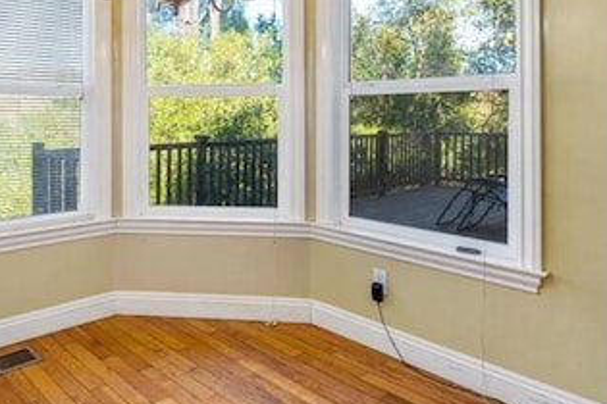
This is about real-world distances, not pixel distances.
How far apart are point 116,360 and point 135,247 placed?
68 cm

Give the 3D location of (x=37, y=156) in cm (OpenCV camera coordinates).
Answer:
(-143, -24, 263)

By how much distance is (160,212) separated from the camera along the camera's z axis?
3023mm

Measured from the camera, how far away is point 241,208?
306 cm

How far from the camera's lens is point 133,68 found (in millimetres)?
2804

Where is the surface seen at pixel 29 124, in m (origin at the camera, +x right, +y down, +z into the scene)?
(-1.45, -0.41, 2.56)

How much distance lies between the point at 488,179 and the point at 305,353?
1213 mm

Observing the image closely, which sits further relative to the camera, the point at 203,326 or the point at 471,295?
the point at 203,326

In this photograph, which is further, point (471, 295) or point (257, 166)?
point (257, 166)

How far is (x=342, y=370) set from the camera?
264cm

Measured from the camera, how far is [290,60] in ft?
9.39

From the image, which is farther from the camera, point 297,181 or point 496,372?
point 297,181

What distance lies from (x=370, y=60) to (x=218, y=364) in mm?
1689

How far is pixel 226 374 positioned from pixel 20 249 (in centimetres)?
122

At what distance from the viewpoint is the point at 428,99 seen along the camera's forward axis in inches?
101

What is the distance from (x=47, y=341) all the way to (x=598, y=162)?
2618 mm

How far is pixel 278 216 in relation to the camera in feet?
10.00

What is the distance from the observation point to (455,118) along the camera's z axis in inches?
97.8

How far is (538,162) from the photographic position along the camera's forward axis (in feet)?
7.28

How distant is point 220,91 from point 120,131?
621mm

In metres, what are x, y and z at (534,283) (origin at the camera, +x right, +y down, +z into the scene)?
(0.88, 0.29, 2.29)
